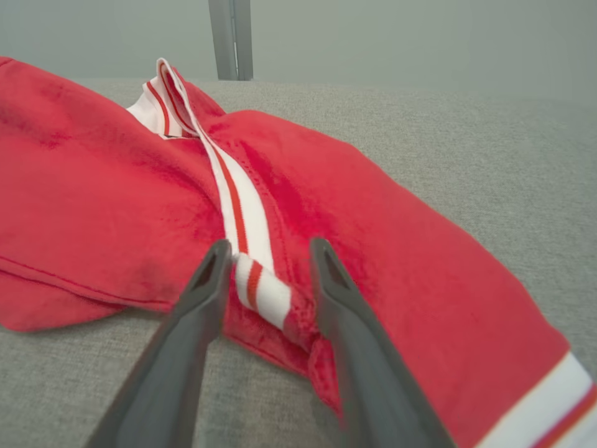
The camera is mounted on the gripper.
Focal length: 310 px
the garment at (78, 199) z distance from camera (millimeters): 147
depth to the spot at (217, 361) (millimeters): 116
Euclidean distance the spot at (548, 234) to the garment at (78, 199) (millimeters): 252
depth to the spot at (548, 234) (millimeters): 179
the spot at (248, 42) depth estimate (millimeters): 537
the spot at (262, 198) observed depth (millimeters): 149
the spot at (451, 134) distance to camera (millimeters): 244
the spot at (160, 151) depth from viewpoint (millimeters): 160
